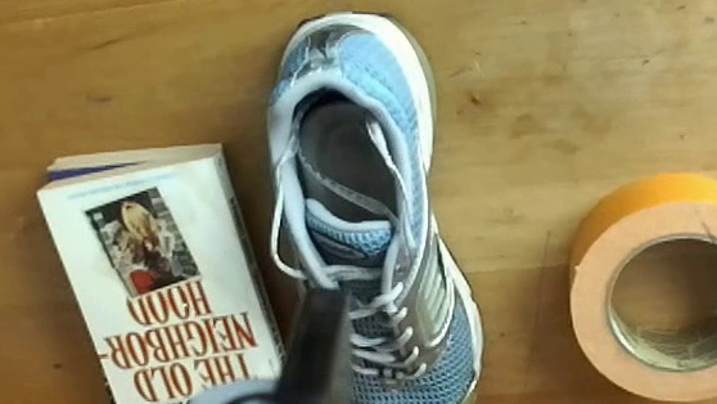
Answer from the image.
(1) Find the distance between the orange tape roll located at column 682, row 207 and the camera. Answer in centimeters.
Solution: 47.5 centimeters.
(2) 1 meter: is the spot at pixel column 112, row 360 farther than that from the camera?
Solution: No.
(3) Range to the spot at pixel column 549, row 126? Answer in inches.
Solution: 20.5 inches.
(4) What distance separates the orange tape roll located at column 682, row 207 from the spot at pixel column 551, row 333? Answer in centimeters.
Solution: 12.5 centimeters.
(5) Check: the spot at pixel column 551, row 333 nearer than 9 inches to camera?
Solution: No.
